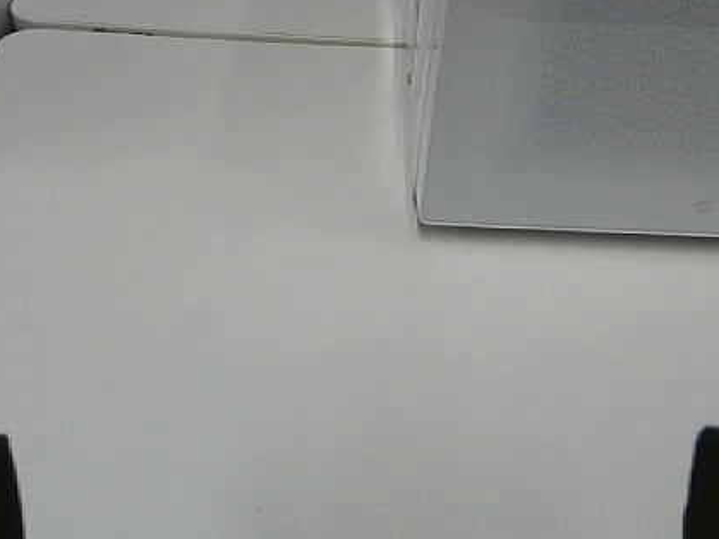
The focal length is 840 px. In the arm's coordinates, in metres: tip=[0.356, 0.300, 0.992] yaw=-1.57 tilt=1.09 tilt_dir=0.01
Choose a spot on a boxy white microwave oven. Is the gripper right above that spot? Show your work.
Boxy white microwave oven: pixel (639, 66)
Where the gripper would land: below the picture
Error right in the picture ≈ 0.142 m
Error up in the picture ≈ 0.307 m
Picture right, in the arm's axes = (cos(yaw), sin(yaw)) = (cos(-1.57), sin(-1.57)) = (0.001, -1.000)
Picture up, in the arm's axes = (-sin(yaw), cos(yaw)) = (1.000, 0.001)
Move = error right × picture right + error up × picture up = 0.142 × (0.001, -1.000) + 0.307 × (1.000, 0.001) = (0.307, -0.142) m
Goal = tip + move = (0.356, 0.300) + (0.307, -0.142) = (0.663, 0.158) m
Length of the move = √(0.307² + (-0.142)²) = 0.338 m
Lined up (within 0.02 m)? 0.338 ≥ 0.02, so no
